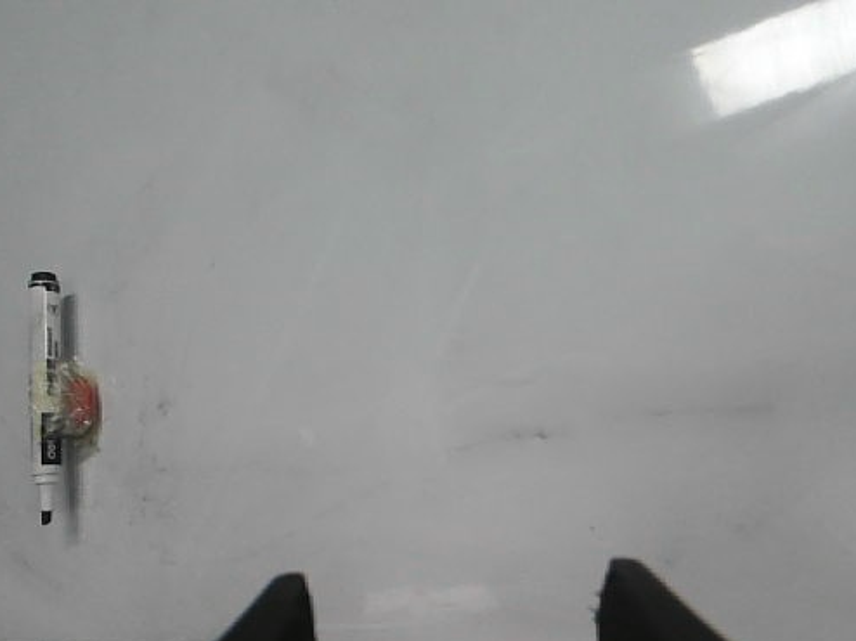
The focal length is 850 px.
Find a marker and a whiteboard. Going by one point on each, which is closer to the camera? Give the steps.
Marker: at (44, 286), depth ~ 47.8 cm
Whiteboard: at (468, 312), depth ~ 35.4 cm
Compare the depths: 35.4 < 47.8
Closer to the camera: whiteboard
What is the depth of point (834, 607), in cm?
28.0
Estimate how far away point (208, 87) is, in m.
0.443
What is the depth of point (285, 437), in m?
0.401
